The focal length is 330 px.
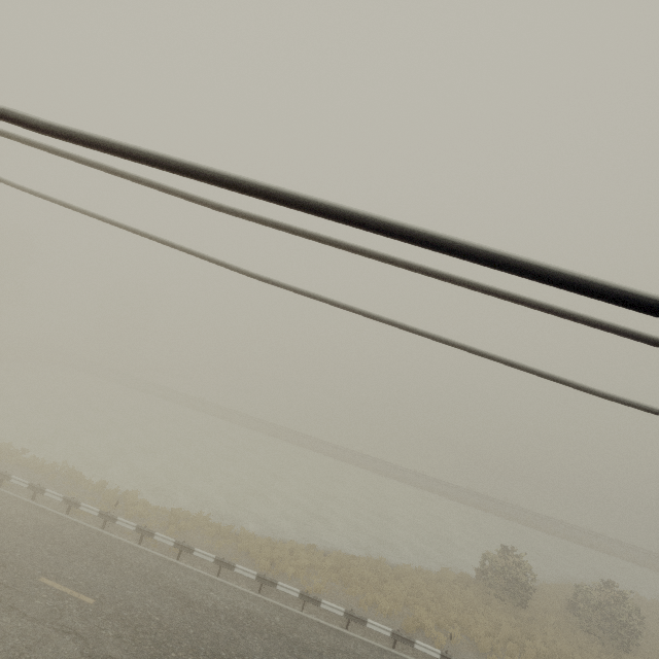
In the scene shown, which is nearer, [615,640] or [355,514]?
[615,640]

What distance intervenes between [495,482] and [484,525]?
30.1 meters

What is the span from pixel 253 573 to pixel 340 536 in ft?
33.4

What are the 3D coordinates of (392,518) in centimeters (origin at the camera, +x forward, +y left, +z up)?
(2914, -560, -1671)

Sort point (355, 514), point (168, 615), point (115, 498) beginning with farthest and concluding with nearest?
point (355, 514) > point (115, 498) > point (168, 615)

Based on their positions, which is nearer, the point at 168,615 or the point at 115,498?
the point at 168,615

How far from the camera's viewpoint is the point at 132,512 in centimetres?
1731

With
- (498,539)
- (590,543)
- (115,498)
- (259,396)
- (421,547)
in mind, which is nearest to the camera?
(115,498)

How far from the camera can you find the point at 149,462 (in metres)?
26.1

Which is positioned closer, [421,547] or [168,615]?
[168,615]

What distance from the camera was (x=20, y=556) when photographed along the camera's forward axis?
12477 mm

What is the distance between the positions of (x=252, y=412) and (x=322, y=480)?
29449mm

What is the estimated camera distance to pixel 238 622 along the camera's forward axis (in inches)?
492

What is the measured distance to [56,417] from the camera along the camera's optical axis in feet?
96.9

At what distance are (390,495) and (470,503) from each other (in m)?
11.7

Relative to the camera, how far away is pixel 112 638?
10.4 m
